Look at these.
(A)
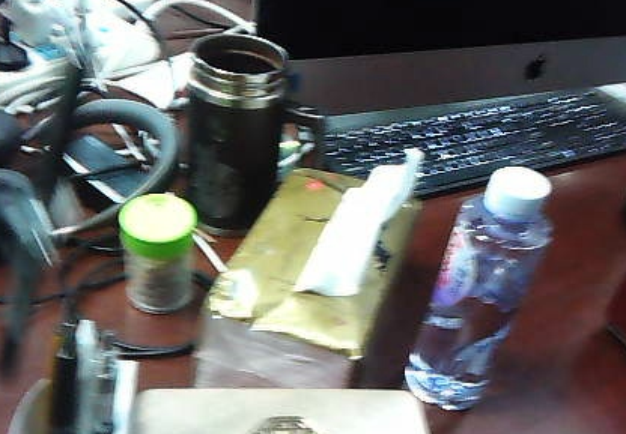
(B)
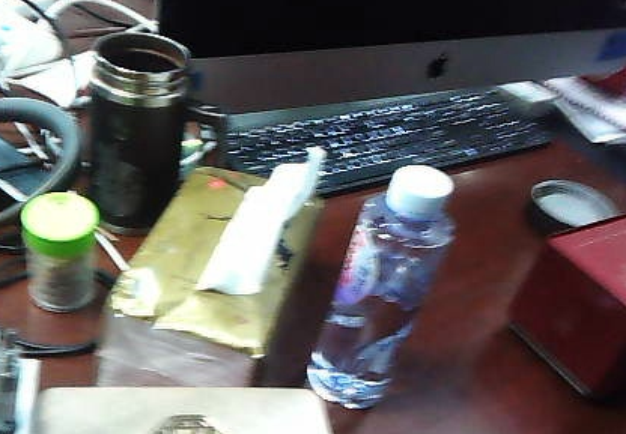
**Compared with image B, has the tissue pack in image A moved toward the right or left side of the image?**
right

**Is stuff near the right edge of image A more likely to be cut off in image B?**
no

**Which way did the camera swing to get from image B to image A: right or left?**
left

